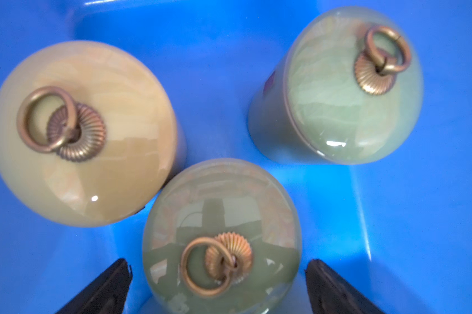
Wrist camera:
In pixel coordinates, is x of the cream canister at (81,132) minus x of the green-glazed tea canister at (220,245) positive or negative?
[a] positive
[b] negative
b
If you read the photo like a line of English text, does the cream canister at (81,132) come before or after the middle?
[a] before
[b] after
a
